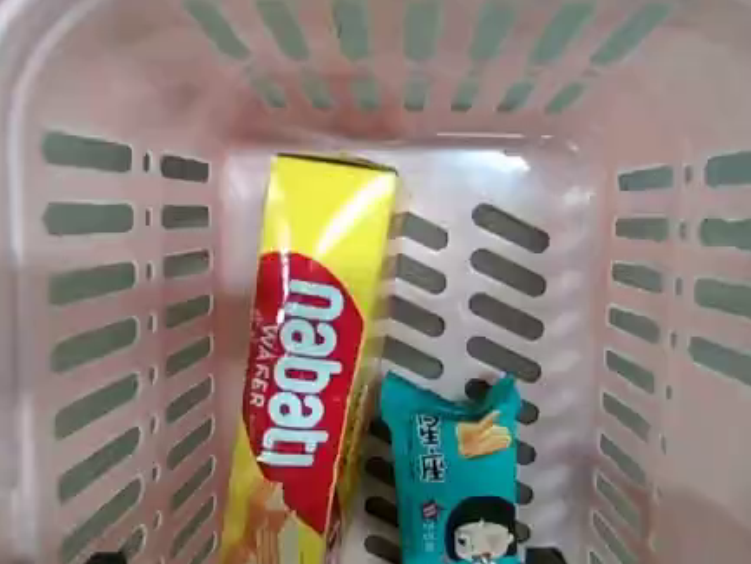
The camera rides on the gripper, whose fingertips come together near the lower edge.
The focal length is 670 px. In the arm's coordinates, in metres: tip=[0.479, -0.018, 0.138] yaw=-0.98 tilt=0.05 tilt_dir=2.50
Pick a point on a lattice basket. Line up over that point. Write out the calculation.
Lattice basket: at (19, 2)
Where the gripper would land: (351, 466)
Offset right in the picture ≈ -0.056 m
Offset up in the picture ≈ 0.118 m
Picture right, in the arm's axes = (cos(yaw), sin(yaw)) = (cos(-0.98), sin(-0.98)) = (0.557, -0.830)
Picture up, in the arm's axes = (-sin(yaw), cos(yaw)) = (0.830, 0.557)
Move = offset right × picture right + offset up × picture up = -0.056 × (0.557, -0.830) + 0.118 × (0.830, 0.557) = (0.067, 0.112) m
Goal = tip + move = (0.479, -0.018) + (0.067, 0.112) = (0.546, 0.094) m
Distance to move = √(0.067² + 0.112²) = 0.131 m
Already lined up (within 0.02 m)? 0.131 ≥ 0.02, so no
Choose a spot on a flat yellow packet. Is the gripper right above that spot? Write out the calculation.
Flat yellow packet: at (292, 472)
Where the gripper would land: (351, 466)
Offset right in the picture ≈ -0.016 m
Offset up in the picture ≈ 0.005 m
Picture right, in the arm's axes = (cos(yaw), sin(yaw)) = (cos(-0.98), sin(-0.98)) = (0.557, -0.830)
Picture up, in the arm's axes = (-sin(yaw), cos(yaw)) = (0.830, 0.557)
Move = offset right × picture right + offset up × picture up = -0.016 × (0.557, -0.830) + 0.005 × (0.830, 0.557) = (-0.005, 0.016) m
Goal = tip + move = (0.479, -0.018) + (-0.005, 0.016) = (0.474, -0.002) m
Distance to move = √((-0.005)² + 0.016²) = 0.017 m
Lined up (within 0.02 m)? 0.017 < 0.02, so yes
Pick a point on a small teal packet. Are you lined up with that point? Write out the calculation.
Small teal packet: at (458, 519)
Where the gripper would land: (351, 466)
Offset right in the picture ≈ 0.038 m
Offset up in the picture ≈ -0.036 m
Picture right, in the arm's axes = (cos(yaw), sin(yaw)) = (cos(-0.98), sin(-0.98)) = (0.557, -0.830)
Picture up, in the arm's axes = (-sin(yaw), cos(yaw)) = (0.830, 0.557)
Move = offset right × picture right + offset up × picture up = 0.038 × (0.557, -0.830) + (-0.036) × (0.830, 0.557) = (-0.009, -0.052) m
Goal = tip + move = (0.479, -0.018) + (-0.009, -0.052) = (0.470, -0.070) m
Distance to move = √((-0.009)² + (-0.052)²) = 0.053 m
Lined up (within 0.02 m)? 0.053 ≥ 0.02, so no
